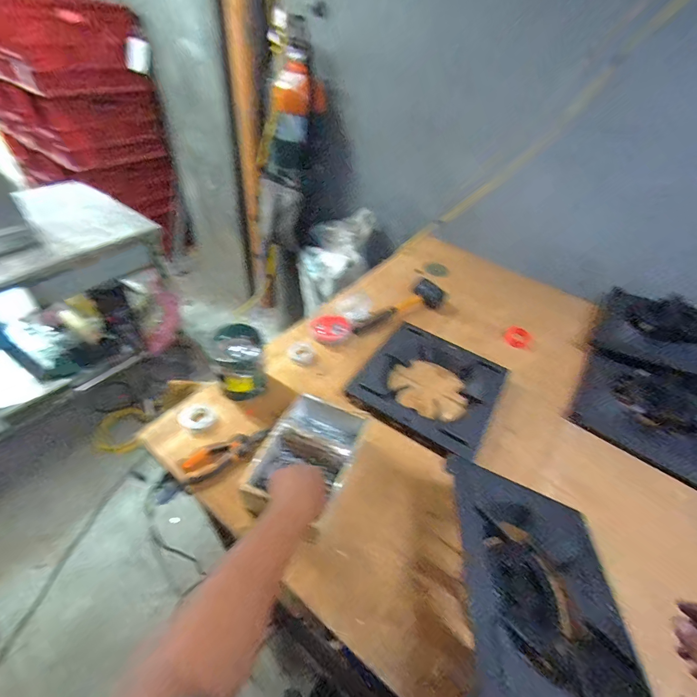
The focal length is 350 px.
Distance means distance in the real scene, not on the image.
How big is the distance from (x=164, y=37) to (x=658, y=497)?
7.786ft

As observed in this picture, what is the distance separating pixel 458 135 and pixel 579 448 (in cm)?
97.0

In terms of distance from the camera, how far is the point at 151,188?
2236 millimetres

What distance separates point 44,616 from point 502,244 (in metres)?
1.920

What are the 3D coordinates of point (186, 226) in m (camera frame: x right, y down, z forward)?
(-1.100, -0.826, 2.390)

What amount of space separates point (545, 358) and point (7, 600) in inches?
71.55

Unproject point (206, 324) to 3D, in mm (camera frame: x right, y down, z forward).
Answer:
(-817, -141, 2025)

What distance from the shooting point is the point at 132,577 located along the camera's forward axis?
120.2cm

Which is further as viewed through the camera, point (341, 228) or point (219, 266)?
point (219, 266)

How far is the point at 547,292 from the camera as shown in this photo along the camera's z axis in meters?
1.410

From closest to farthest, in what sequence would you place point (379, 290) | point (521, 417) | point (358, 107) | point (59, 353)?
point (521, 417) < point (379, 290) < point (358, 107) < point (59, 353)

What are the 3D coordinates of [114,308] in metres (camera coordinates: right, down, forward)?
(-1.102, -0.187, 1.663)

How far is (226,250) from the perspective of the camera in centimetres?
211.5

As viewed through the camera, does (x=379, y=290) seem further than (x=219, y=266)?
No

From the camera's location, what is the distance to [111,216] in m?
1.450

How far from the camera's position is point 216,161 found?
5.805ft

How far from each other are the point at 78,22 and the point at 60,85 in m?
0.290

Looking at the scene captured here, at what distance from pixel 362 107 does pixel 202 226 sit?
3.908ft

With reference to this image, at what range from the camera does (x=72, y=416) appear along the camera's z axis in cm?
148.6

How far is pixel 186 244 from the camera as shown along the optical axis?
97.57 inches

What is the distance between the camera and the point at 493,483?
23.12 inches

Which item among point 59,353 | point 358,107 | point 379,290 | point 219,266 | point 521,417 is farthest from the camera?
point 219,266

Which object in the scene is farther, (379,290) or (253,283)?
(253,283)
